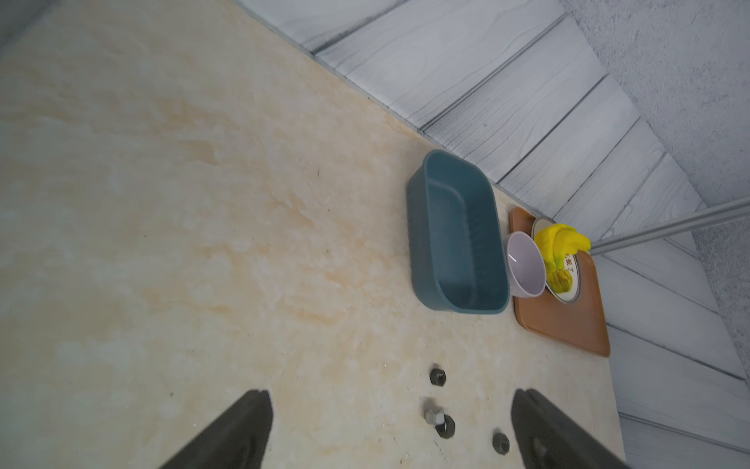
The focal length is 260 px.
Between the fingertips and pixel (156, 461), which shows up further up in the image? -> the fingertips
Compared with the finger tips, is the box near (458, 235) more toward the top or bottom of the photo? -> top
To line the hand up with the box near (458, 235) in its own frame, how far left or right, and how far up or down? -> right: 14.1 centimeters, then down: 11.7 centimeters
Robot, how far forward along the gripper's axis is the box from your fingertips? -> around 38.5 centimeters
